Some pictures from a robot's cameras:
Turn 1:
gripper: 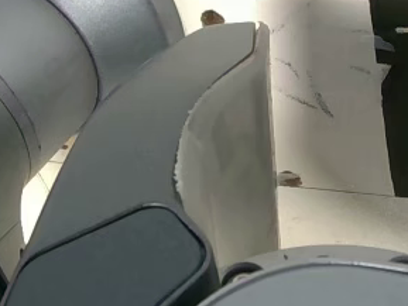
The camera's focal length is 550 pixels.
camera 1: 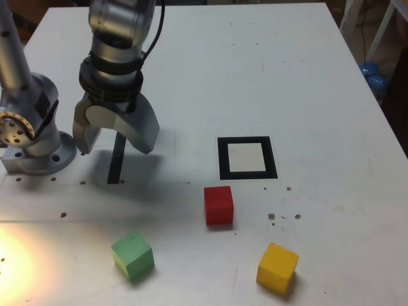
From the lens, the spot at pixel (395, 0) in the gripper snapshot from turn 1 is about 149 mm away.
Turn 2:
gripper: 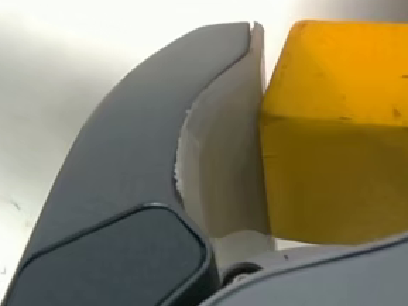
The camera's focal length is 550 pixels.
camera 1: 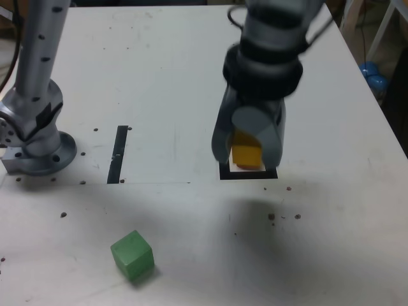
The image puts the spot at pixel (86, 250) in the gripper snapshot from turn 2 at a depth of 74 mm.
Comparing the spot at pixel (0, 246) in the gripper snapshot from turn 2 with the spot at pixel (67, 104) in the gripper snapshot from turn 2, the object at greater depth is the spot at pixel (0, 246) in the gripper snapshot from turn 2.
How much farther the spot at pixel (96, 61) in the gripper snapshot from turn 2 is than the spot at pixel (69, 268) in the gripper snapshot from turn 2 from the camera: 207 mm.
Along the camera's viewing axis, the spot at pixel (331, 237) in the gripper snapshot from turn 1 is 229 mm out.
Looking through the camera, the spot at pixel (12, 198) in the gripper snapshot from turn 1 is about 166 mm away.
